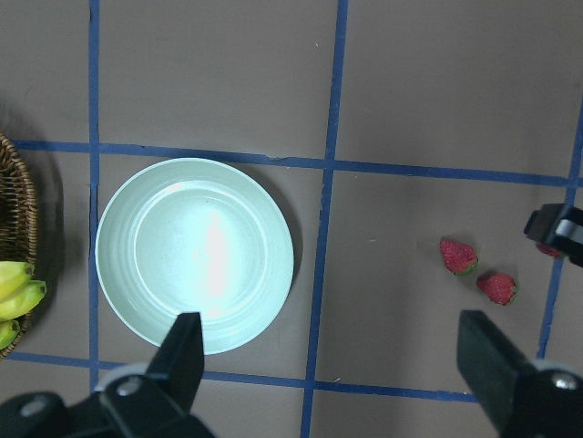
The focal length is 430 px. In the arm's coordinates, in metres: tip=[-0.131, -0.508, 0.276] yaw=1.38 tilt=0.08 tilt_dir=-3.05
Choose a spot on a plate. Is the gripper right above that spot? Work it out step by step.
Plate: at (193, 236)
Spot straight below the gripper: (322, 219)
Offset right in the picture ≈ -0.131 m
Offset up in the picture ≈ -0.015 m
Picture right, in the arm's axes = (cos(yaw), sin(yaw)) = (cos(1.38), sin(1.38)) = (0.190, 0.982)
Picture up, in the arm's axes = (-sin(yaw), cos(yaw)) = (-0.982, 0.190)
Move = offset right × picture right + offset up × picture up = -0.131 × (0.190, 0.982) + (-0.015) × (-0.982, 0.190) = (-0.010, -0.131) m
New position = tip + move = (-0.131, -0.508) + (-0.010, -0.131) = (-0.141, -0.639) m
Length of the move = √((-0.010)² + (-0.131)²) = 0.131 m
Lined up (within 0.02 m)? 0.131 ≥ 0.02, so no
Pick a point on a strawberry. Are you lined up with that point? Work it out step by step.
Strawberry: at (501, 287)
Spot straight below the gripper: (322, 219)
Offset right in the picture ≈ 0.170 m
Offset up in the picture ≈ -0.064 m
Picture right, in the arm's axes = (cos(yaw), sin(yaw)) = (cos(1.38), sin(1.38)) = (0.190, 0.982)
Picture up, in the arm's axes = (-sin(yaw), cos(yaw)) = (-0.982, 0.190)
Move = offset right × picture right + offset up × picture up = 0.170 × (0.190, 0.982) + (-0.064) × (-0.982, 0.190) = (0.095, 0.155) m
New position = tip + move = (-0.131, -0.508) + (0.095, 0.155) = (-0.036, -0.353) m
Length of the move = √(0.095² + 0.155²) = 0.182 m
Lined up (within 0.02 m)? 0.182 ≥ 0.02, so no
